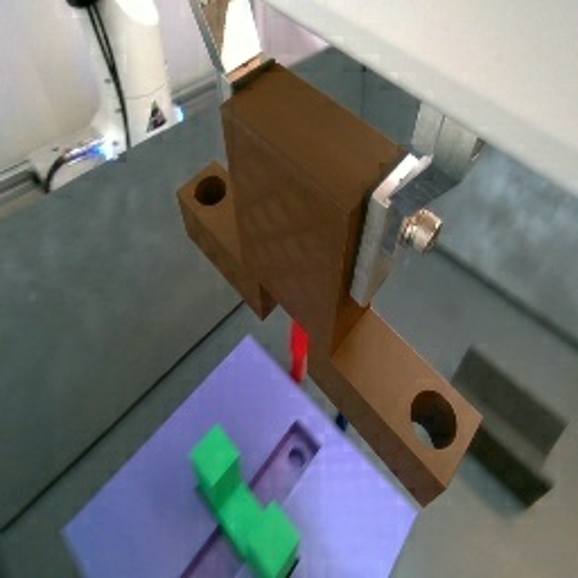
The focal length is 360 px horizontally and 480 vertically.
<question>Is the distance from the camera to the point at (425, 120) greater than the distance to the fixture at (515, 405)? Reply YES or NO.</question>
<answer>NO.</answer>
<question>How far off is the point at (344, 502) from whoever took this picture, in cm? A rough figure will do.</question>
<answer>Roughly 33 centimetres.</answer>
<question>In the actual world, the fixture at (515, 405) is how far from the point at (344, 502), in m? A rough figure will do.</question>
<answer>Roughly 0.25 metres.</answer>
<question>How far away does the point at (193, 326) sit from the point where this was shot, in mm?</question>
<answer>Roughly 477 millimetres.</answer>
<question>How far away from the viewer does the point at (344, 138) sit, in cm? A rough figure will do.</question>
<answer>Roughly 13 centimetres.</answer>
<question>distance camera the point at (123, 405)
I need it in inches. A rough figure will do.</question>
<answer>Roughly 17 inches.</answer>
